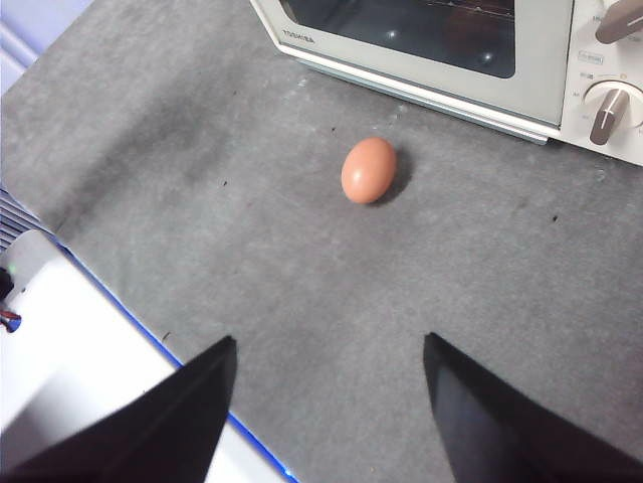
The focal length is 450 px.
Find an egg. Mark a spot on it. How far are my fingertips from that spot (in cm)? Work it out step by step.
Where the fingertips would meet: pixel (333, 348), depth ~ 12.3 cm
Egg: pixel (369, 165), depth ~ 36.3 cm
Ahead = object depth - fingertip depth = 36.3 - 12.3 = 24.0 cm
Right of the fingertips ~ 3.1 cm
Down from the fingertips ~ -9.0 cm
Distance = sqrt(ahead**2 + right**2 + down**2) = sqrt(24.0**2 + 3.1**2 + (-9.0)**2) = 25.8 cm
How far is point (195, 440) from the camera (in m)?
0.09
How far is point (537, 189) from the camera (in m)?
0.34
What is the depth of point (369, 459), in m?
0.30
